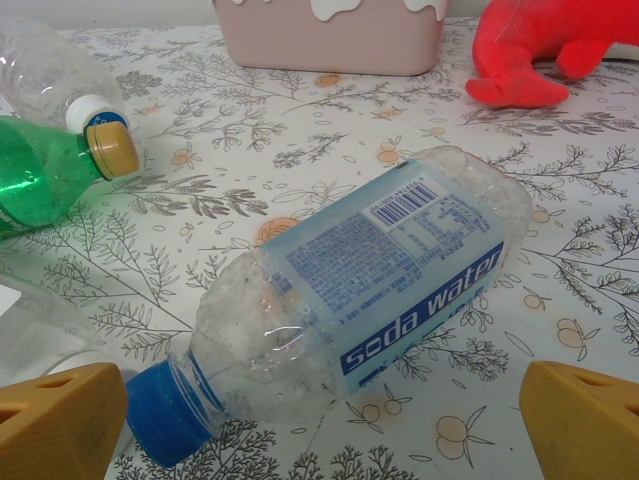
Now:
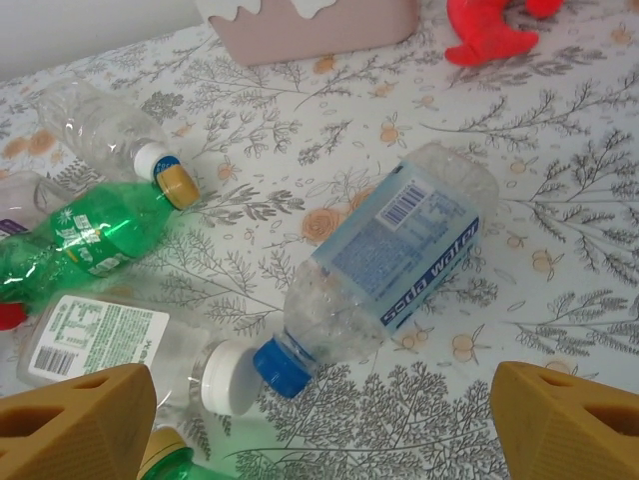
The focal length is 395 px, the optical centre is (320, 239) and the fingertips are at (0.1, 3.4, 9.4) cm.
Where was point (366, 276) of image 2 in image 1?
[333, 285]
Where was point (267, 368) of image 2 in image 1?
[139, 403]
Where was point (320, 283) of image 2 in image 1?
[261, 283]
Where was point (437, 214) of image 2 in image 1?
[451, 222]
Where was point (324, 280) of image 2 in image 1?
[268, 280]
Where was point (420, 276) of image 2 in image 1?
[412, 305]
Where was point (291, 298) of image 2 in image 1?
[210, 299]
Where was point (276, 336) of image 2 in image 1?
[172, 358]
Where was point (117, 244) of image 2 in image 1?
[4, 199]
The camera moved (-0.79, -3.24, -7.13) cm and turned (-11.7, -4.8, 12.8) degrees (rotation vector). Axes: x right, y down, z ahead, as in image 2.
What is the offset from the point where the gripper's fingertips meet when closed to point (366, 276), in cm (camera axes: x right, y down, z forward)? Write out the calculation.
Match in image 1: (333, 285)
Lens distortion: small
Without the rotation = (333, 285) rotated by (11.7, 4.8, -12.8) degrees = (367, 197)
Disparity in y = 197 - 276 = -79 px
Pixels from centre = 197 - 239 = -42 px
Depth = (focal length · move down - pixels from centre · move ahead) / disparity = (395 · (-3.24) - (-42) · (-7.13)) / (-79) = (-1279.8 - 299.46) / (-79) = -1579.26 / (-79) = 20.0 cm
Right of the camera = (x - centre x) · depth / focal length = (366 - 320) · 20.0 / 395 = 2.3 cm
Down from the camera = (y - centre y) · depth / focal length = (276 - 239) · 20.0 / 395 = 1.9 cm
From the fingertips = (right, down, depth) - fingertips = (2.3, 1.9, 20.0) - (0.1, 3.4, 9.4) = (2.2, -1.5, 10.6) cm
Would the fingertips close on that exact spot? no
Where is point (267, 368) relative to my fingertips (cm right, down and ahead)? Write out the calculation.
Match in image 1: (139, 403)
Lens distortion: small
Without the rotation = (139, 403) rotated by (11.7, 4.8, -12.8) degrees = (216, 340)
Disparity in x = 216 - 267 = -51 px
Pixels from centre = 216 - 320 = -104 px
Depth = (focal length · move right - pixels from centre · move ahead) / disparity = (395 · (-0.79) - (-104) · (-7.13)) / (-51) = (-312.05 - 741.52) / (-51) = -1053.57 / (-51) = 20.7 cm
Right of the camera = (x - centre x) · depth / focal length = (267 - 320) · 20.7 / 395 = -2.8 cm
Down from the camera = (y - centre y) · depth / focal length = (368 - 239) · 20.7 / 395 = 6.8 cm
From the fingertips = (right, down, depth) - fingertips = (-2.8, 6.8, 20.7) - (0.1, 3.4, 9.4) = (-2.9, 3.4, 11.3) cm
Would the fingertips close on that exact spot? no
